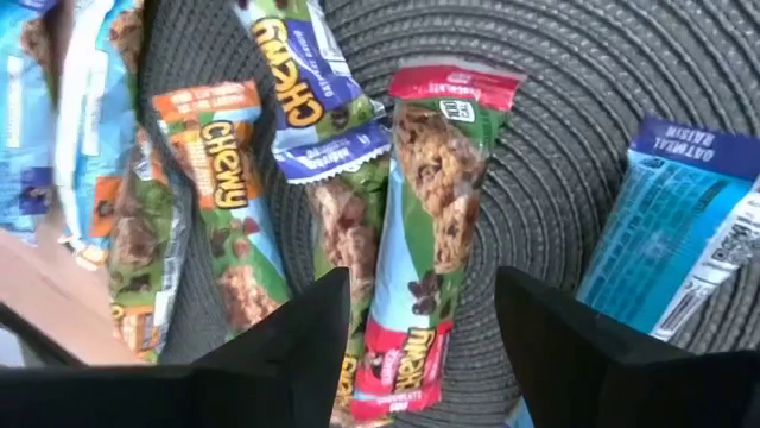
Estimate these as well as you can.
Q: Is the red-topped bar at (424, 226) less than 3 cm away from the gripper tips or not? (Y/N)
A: Y
